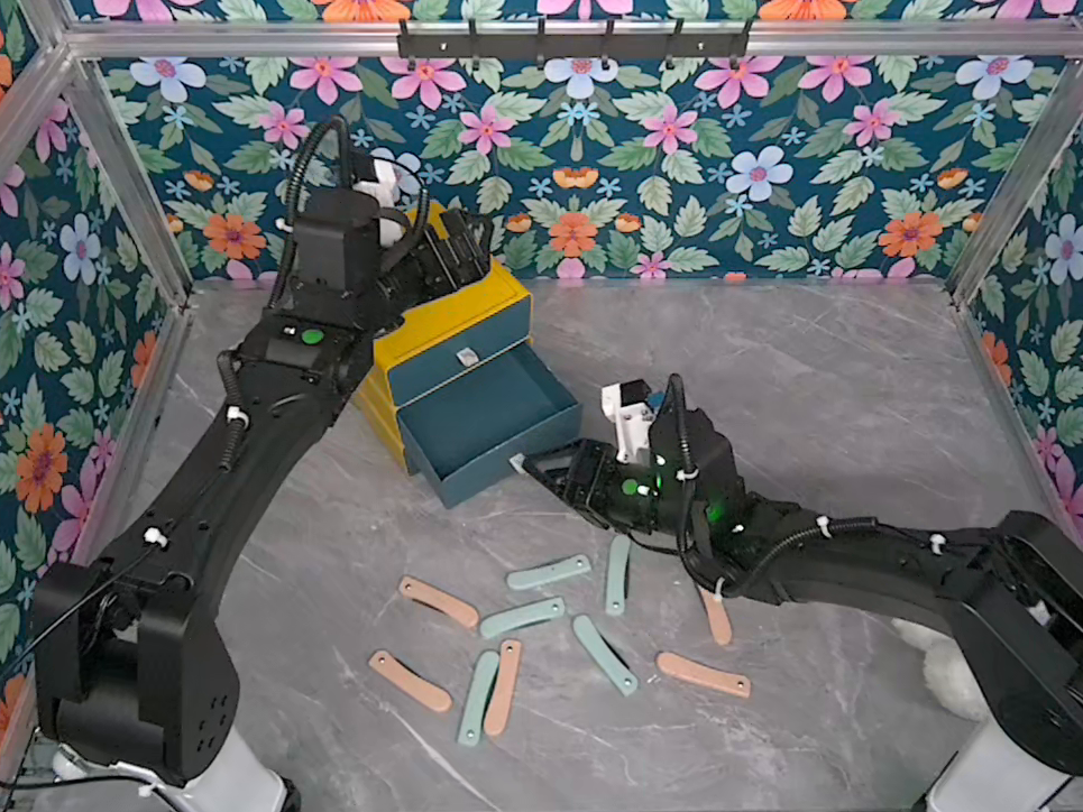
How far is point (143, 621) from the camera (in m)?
0.436
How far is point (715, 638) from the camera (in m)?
0.885
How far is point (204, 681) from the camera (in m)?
0.466
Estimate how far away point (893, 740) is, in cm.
83.0
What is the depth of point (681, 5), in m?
0.932
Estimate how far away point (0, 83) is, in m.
0.872
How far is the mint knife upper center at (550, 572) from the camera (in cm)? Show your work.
Actual size ≈ 9.6 cm
Edges: (509, 582), (590, 562)
Size in pixels = √((590 - 509)² + (582 - 562)²) = 83 px
Focal length ≈ 820 px
Distance = focal length × actual size / size in pixels = 820 × 9.6 / 83 = 94.8 cm
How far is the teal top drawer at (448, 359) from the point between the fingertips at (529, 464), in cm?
14.2
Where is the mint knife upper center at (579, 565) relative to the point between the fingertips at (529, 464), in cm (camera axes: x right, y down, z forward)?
5.8, 12.6, 8.3
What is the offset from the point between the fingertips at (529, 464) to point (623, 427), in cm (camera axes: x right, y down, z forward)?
9.3, -4.2, -4.7
